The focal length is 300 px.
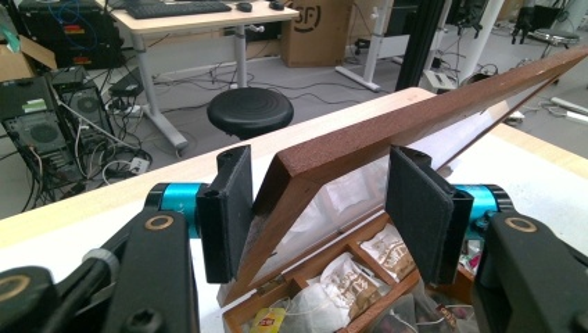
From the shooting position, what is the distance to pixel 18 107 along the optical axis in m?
1.17

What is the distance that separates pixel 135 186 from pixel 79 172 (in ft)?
3.92

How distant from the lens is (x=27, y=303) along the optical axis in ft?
0.15

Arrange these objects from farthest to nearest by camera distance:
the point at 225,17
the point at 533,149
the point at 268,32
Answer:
the point at 268,32
the point at 225,17
the point at 533,149

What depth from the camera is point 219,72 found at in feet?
8.15

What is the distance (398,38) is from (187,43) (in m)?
1.55

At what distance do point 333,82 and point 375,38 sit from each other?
45.6cm

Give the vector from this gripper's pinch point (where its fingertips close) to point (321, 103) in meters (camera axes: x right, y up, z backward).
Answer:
(0.182, 0.454, -2.047)

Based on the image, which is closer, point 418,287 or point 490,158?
point 418,287

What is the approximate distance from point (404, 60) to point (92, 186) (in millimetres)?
1586

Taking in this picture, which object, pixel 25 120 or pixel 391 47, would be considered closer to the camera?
pixel 25 120

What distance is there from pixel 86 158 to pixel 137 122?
413 millimetres

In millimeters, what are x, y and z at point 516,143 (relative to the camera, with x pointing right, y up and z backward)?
(426, 44, -573)

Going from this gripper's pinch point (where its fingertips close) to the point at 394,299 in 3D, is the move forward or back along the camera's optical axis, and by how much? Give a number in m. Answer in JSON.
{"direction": "forward", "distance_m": 0.131}

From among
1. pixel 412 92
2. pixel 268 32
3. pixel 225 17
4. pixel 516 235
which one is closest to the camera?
pixel 516 235

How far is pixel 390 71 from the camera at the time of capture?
2.75 meters

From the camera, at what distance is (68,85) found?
4.487 ft

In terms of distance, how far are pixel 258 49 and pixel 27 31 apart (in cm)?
166.4

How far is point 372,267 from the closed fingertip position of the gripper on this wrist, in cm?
18.5

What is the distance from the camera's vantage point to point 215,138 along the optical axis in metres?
1.73

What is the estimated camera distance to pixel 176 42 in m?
1.73

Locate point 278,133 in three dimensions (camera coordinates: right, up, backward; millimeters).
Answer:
(-29, 59, -547)

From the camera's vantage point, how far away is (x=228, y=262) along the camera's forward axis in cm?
8.0

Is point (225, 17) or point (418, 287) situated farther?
point (225, 17)

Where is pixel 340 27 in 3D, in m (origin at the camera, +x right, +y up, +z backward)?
(0.396, 1.196, -2.573)

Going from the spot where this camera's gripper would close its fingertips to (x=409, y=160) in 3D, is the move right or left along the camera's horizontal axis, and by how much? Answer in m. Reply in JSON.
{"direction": "right", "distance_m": 0.025}

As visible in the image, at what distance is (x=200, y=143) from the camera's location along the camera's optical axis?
1.68m
